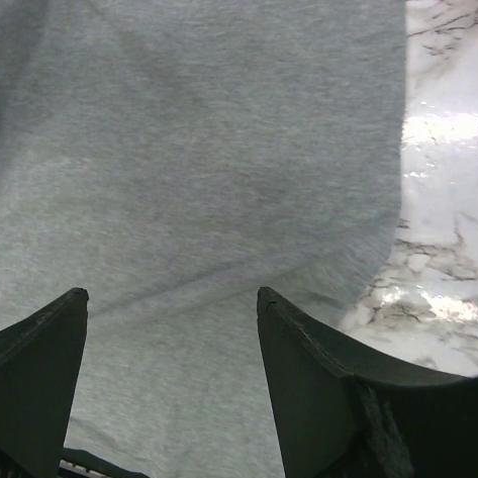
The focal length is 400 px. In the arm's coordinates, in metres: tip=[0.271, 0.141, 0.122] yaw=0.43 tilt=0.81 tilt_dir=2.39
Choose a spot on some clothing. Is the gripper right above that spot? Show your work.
Clothing: pixel (169, 157)
Where the gripper would land: (239, 254)
Gap right in the image ≈ -0.045 m
Gap up in the image ≈ 0.060 m
Image right, in the arm's axes = (cos(yaw), sin(yaw)) = (cos(0.43), sin(0.43)) = (0.909, 0.417)
Image up, in the arm's axes = (-sin(yaw), cos(yaw)) = (-0.417, 0.909)
Move = gap right × image right + gap up × image up = -0.045 × (0.909, 0.417) + 0.060 × (-0.417, 0.909) = (-0.066, 0.036) m
Target = tip + move = (0.271, 0.141) + (-0.066, 0.036) = (0.205, 0.177) m
Distance to move = √((-0.066)² + 0.036²) = 0.075 m
Lined up (within 0.02 m)? 0.075 ≥ 0.02, so no
